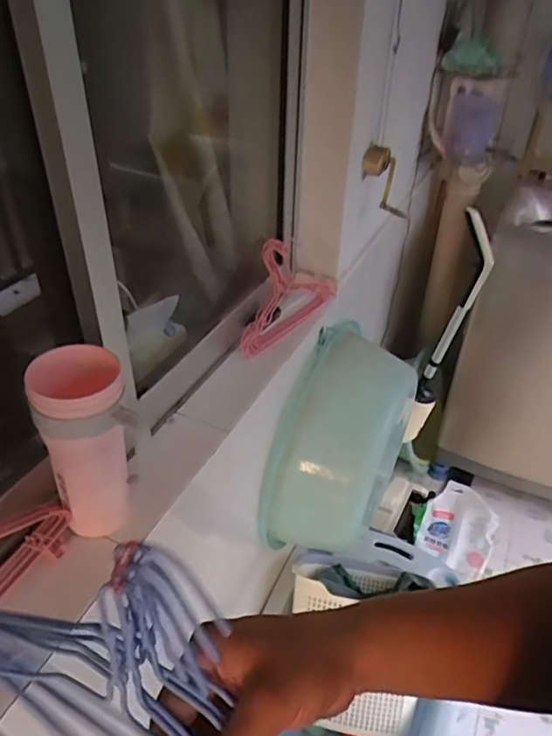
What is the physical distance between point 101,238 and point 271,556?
1000 mm

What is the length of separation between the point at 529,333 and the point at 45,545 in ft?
4.748

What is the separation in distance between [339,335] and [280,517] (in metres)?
0.430

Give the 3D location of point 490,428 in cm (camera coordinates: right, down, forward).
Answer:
(74.9, 21.2, 194.8)

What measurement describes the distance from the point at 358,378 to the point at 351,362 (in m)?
0.059

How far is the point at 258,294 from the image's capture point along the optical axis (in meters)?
1.167

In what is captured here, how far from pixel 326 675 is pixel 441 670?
3.73 inches

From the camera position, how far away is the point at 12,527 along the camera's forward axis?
638mm

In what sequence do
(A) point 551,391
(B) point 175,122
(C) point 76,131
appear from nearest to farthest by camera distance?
1. (C) point 76,131
2. (B) point 175,122
3. (A) point 551,391

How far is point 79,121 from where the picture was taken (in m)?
0.592

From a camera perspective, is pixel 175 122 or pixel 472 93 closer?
pixel 175 122

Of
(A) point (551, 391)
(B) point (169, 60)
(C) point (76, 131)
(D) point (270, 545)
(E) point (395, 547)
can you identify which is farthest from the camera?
(A) point (551, 391)

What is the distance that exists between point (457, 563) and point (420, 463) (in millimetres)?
453

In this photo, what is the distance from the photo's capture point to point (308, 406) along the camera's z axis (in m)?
1.337

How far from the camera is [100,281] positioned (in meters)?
0.696

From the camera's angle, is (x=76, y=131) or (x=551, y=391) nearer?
(x=76, y=131)

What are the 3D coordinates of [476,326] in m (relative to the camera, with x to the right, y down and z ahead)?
(0.592, -0.123, 1.648)

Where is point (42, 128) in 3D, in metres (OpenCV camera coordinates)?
(-0.247, -0.253, 0.590)

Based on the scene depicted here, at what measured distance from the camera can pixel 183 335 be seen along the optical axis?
3.487ft

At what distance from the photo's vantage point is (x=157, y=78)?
3.661 ft

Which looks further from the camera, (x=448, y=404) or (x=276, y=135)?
(x=448, y=404)

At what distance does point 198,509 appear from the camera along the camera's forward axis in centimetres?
138.8

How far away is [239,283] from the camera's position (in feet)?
4.092
